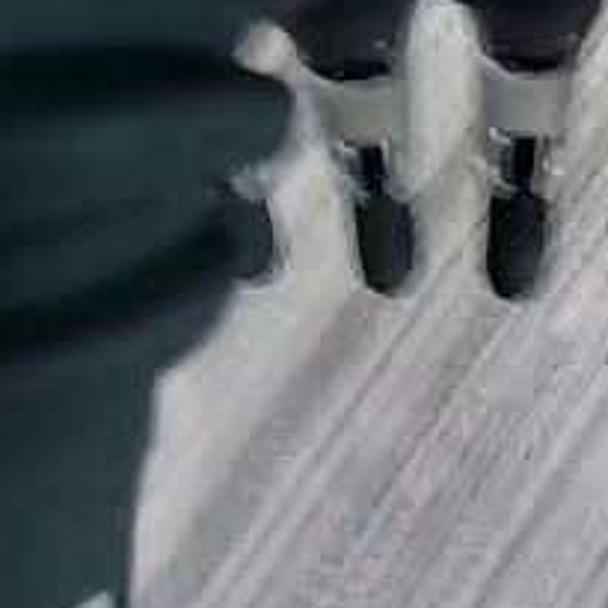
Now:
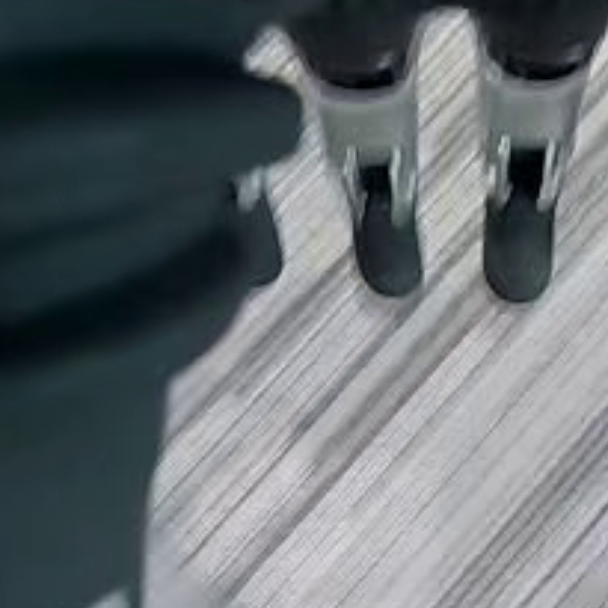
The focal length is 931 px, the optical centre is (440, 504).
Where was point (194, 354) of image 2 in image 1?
on the gripper
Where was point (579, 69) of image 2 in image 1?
on the gripper
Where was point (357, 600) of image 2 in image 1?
hidden
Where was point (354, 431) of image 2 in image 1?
hidden
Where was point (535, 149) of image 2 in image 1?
on the gripper
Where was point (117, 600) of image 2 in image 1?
on the gripper
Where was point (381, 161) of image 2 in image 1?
on the gripper
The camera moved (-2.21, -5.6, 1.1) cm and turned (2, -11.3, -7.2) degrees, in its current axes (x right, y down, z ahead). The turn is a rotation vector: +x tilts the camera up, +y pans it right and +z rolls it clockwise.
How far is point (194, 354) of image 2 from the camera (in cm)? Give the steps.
In image 1: it moves with the camera, so can't triangulate
Depth ≈ 6.3 cm
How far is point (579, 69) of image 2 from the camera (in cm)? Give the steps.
In image 1: it moves with the camera, so can't triangulate
Depth ≈ 14.0 cm
